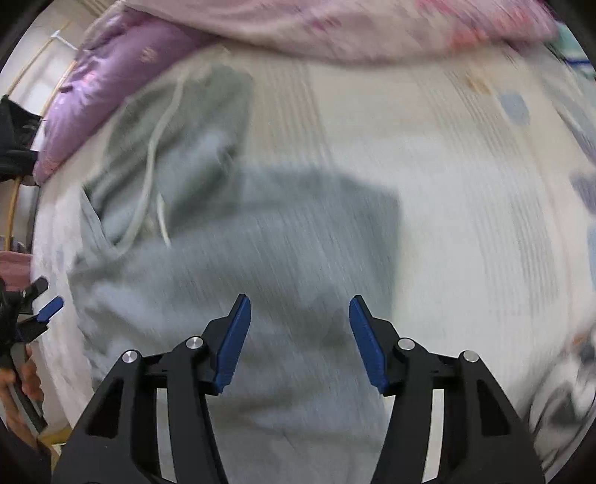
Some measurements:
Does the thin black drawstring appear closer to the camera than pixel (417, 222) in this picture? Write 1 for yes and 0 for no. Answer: no thin black drawstring in this image
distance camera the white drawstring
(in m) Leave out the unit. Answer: 0.236
